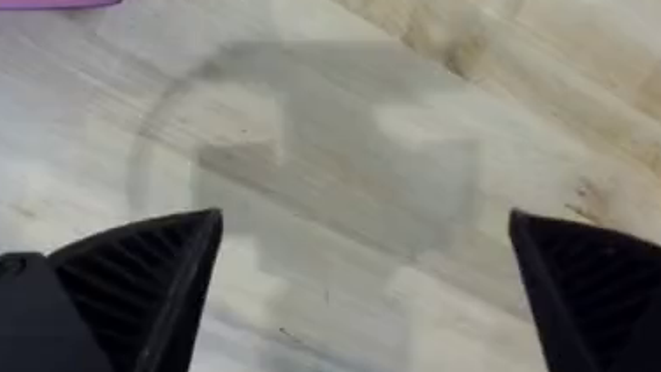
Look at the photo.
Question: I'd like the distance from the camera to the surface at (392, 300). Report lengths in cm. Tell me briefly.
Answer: Looking through the camera, the surface at (392, 300) is about 46.5 cm away.

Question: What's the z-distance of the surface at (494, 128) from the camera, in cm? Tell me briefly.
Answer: The depth of the surface at (494, 128) is 45.5 cm.

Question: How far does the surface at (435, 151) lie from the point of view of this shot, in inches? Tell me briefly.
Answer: The surface at (435, 151) appears at a camera distance of 17.7 in.

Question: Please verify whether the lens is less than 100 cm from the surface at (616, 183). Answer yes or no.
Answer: Yes

